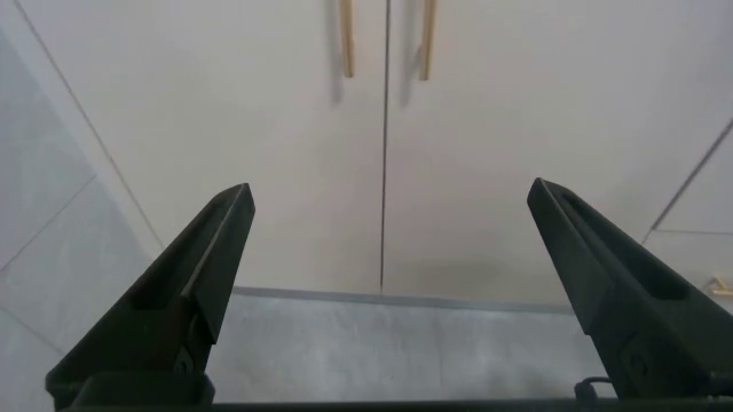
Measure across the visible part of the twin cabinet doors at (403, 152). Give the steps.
Actual size ≈ 75.9 cm
Edges: (107, 152), (706, 152)
Size in pixels = 706 − 107 = 599 px
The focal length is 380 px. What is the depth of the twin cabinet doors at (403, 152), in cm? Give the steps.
Distance from the camera = focal length × actual size ÷ size in pixels = 380 × 75.9 ÷ 599 = 48.2 cm
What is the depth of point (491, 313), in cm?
76.8
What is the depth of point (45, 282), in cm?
46.3
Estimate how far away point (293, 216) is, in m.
0.553
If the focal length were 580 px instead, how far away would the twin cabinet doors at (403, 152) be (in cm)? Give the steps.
Distance from the camera = focal length × actual size ÷ size in pixels = 580 × 75.9 ÷ 599 = 73.5 cm
